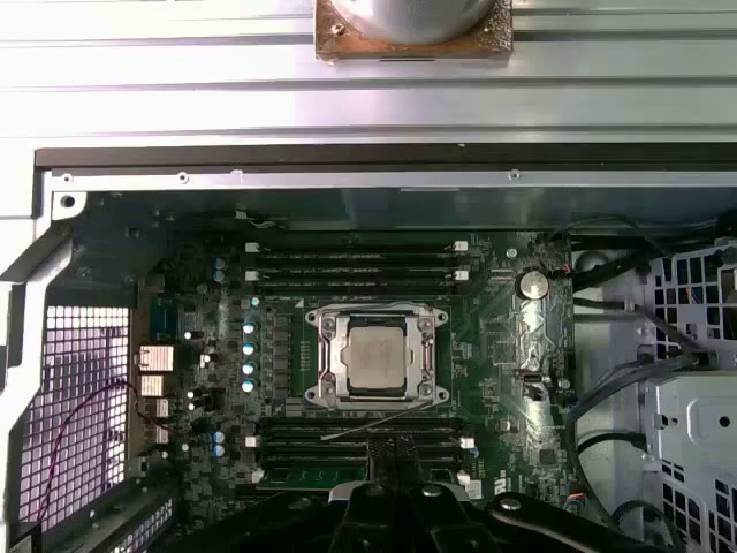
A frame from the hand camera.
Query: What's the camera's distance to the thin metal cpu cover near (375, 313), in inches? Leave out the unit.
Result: 12.9
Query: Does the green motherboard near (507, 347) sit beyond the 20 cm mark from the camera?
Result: yes
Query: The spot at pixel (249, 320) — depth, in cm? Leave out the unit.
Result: 33.1
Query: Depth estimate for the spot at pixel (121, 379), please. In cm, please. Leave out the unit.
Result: 28.9
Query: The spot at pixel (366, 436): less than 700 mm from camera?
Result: yes
